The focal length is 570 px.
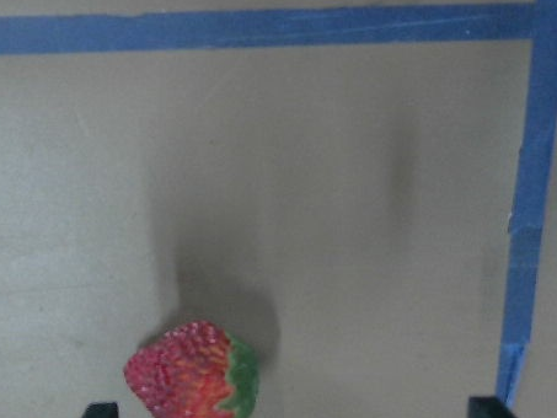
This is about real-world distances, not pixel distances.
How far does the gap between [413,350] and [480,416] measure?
50 millimetres

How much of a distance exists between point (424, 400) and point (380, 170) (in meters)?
0.081

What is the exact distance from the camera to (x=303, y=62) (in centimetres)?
16.2

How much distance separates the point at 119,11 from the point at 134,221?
0.060 metres

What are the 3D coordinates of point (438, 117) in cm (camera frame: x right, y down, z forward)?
(4.7, -2.7, 17.1)

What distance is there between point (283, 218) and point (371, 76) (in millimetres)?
49

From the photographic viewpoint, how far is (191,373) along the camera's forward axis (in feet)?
0.509

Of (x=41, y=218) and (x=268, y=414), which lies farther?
(x=268, y=414)

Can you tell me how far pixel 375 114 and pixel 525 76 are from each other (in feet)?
0.149

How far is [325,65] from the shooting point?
164 millimetres

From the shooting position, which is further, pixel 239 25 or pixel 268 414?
pixel 268 414

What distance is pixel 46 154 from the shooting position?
0.160m

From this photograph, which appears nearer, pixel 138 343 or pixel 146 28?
pixel 146 28

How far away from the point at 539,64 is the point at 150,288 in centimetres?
13.3

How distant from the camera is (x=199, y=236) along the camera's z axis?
17.2 cm

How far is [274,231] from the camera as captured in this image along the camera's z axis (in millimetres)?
174

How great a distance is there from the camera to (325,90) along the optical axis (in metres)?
0.165

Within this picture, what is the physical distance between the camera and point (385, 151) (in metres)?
0.172

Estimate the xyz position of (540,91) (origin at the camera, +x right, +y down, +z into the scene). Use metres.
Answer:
(0.077, -0.035, 0.173)

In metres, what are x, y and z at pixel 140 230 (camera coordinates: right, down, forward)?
(-0.041, 0.006, 0.169)

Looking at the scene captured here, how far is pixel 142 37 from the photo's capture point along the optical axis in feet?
0.511
